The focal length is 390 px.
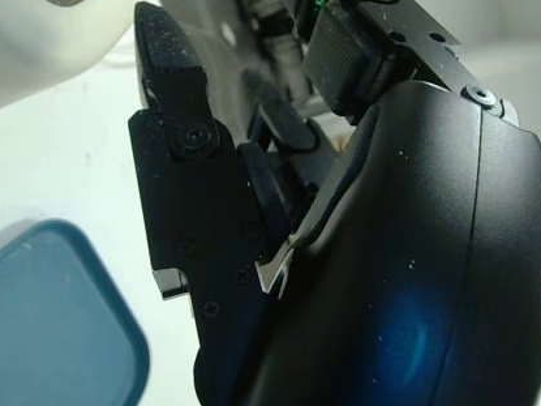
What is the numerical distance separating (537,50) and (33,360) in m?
3.824

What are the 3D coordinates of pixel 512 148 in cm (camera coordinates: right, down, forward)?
(4.5, -1.0, 7.2)

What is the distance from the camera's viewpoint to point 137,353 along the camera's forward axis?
34.6 cm

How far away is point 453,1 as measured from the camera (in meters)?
3.190

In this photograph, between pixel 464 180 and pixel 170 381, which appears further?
pixel 170 381

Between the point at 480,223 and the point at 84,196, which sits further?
the point at 84,196

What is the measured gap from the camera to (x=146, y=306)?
1.218 ft

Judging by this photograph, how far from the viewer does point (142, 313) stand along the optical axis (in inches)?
14.35

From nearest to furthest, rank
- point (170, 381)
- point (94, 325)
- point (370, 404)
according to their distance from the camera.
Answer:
point (370, 404), point (94, 325), point (170, 381)

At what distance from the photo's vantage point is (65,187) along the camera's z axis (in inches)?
12.27

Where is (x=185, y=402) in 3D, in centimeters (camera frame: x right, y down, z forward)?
(-8.1, 18.9, 39.1)

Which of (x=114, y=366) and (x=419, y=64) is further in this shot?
(x=114, y=366)

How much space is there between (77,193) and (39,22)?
24.9 centimetres

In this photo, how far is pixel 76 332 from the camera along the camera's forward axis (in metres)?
0.293

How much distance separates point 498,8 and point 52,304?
3.913 metres

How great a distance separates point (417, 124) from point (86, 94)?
1.172 ft

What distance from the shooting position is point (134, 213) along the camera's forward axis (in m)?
0.385

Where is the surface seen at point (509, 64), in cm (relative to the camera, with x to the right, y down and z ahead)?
(196.7, -113.7, 311.2)

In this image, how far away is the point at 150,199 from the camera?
0.077 meters

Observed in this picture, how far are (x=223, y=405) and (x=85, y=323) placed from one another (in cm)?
27.6

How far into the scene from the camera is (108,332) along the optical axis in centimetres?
32.2

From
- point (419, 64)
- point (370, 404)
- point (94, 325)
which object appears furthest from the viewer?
point (94, 325)
